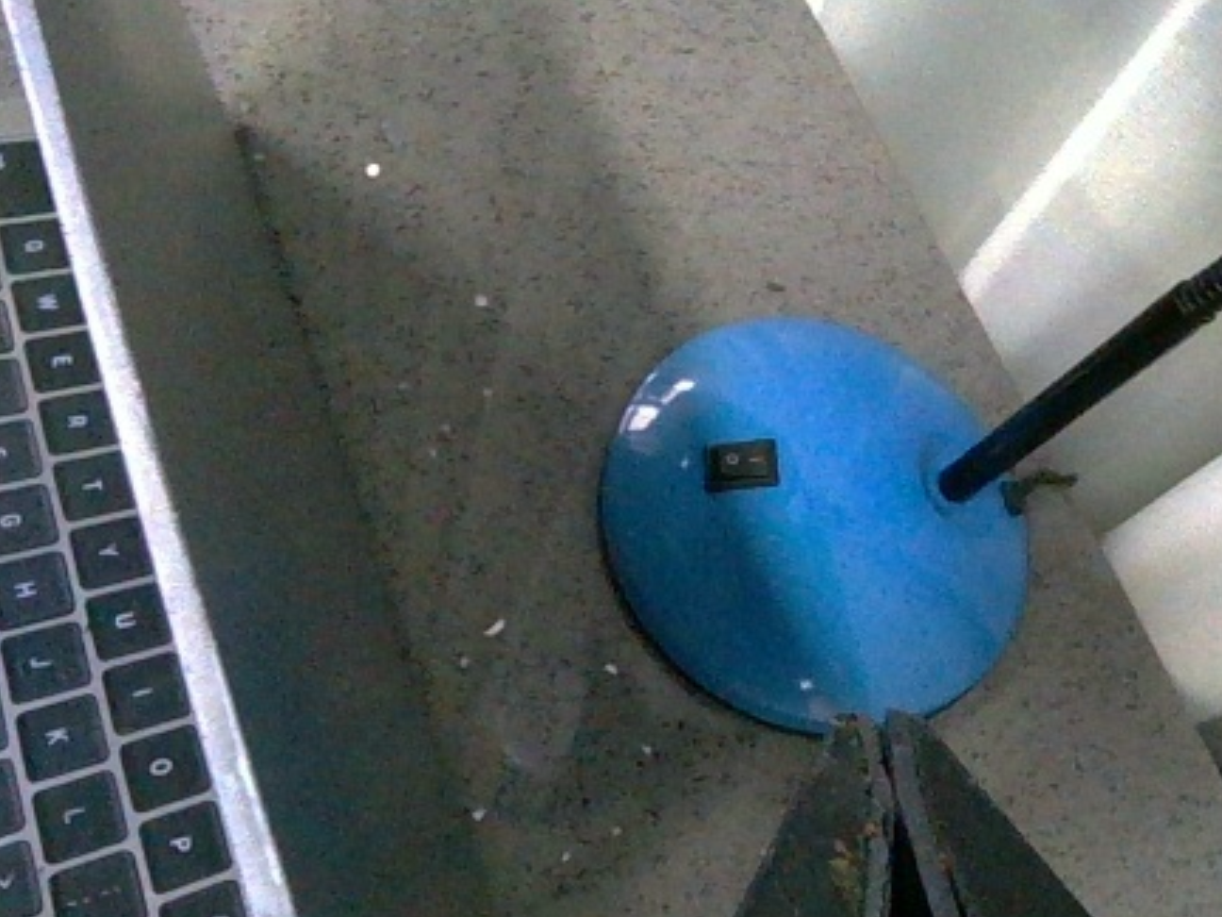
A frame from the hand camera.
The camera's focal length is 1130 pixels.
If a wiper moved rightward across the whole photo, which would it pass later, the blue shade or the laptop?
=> The blue shade.
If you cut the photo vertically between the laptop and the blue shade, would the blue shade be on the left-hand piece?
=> No.
